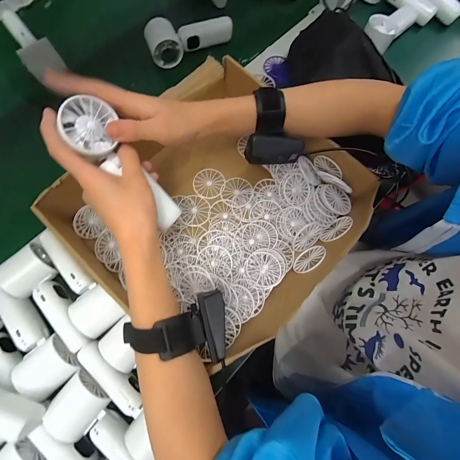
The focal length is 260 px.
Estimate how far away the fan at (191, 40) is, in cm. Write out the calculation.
Edge pixels: (144, 36), (231, 35)
Physical size ≈ 16.3 cm
Size in the image = √((231 - 144)² + (36 - 35)²) = 87 px
Distance = focal length × physical size / size in the image = 260 × 16.3 / 87 = 48.7 cm
